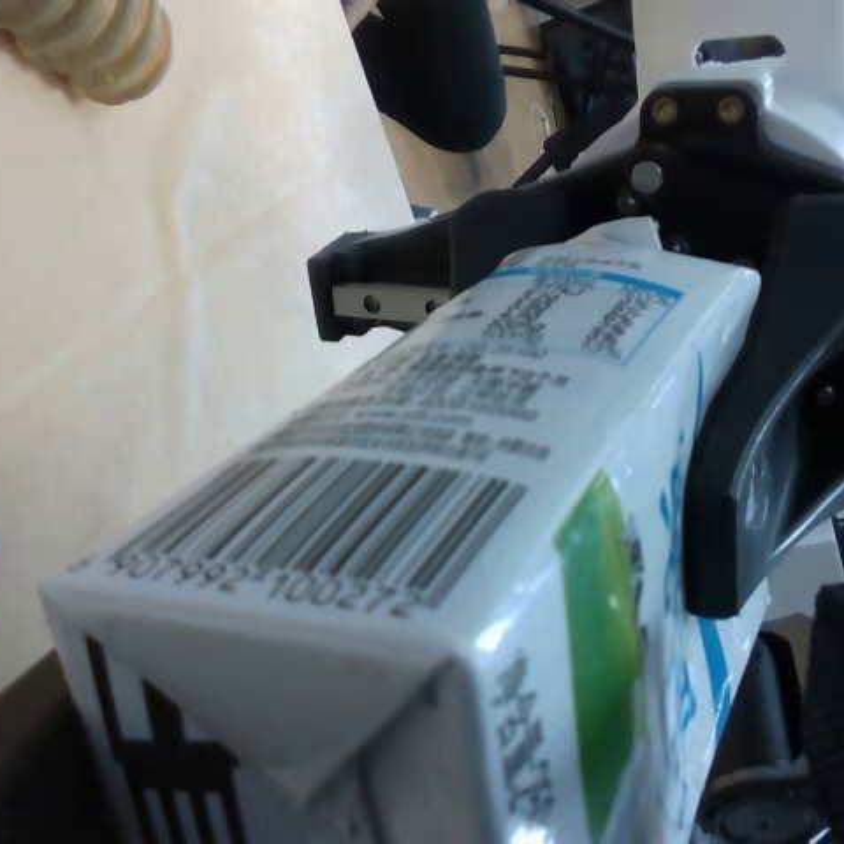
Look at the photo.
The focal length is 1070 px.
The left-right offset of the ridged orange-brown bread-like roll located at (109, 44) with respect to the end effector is 12.6 centimetres left.
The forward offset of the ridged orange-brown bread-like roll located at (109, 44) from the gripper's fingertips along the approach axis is 31.8 centimetres.
